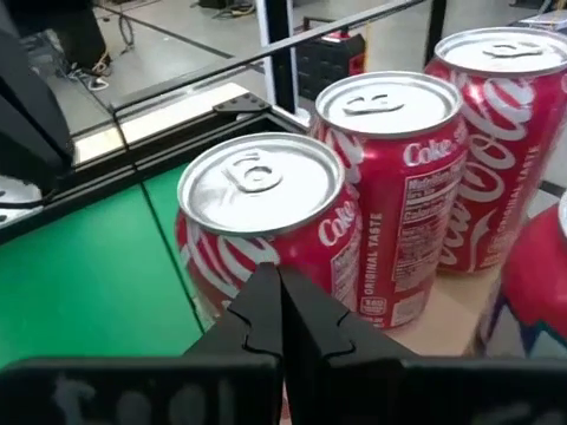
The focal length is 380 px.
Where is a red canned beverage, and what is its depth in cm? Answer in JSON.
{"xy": [390, 124], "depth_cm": 14.2}
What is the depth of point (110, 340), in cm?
28.7
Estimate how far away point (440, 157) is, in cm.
13.8
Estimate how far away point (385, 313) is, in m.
0.191
